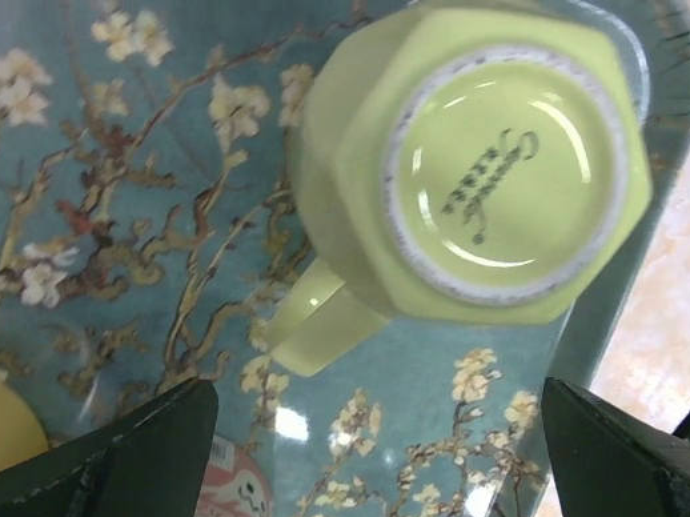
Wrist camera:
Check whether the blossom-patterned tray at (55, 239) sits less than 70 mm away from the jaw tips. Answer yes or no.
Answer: No
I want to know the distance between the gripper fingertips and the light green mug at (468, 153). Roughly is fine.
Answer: Around 0.07 m, I'd say.
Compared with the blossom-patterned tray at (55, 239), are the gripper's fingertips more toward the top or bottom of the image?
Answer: The gripper's fingertips are closer to the bottom edge than the blossom-patterned tray at (55, 239).
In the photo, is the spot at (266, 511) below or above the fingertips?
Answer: In the photo, the spot at (266, 511) is below the fingertips.
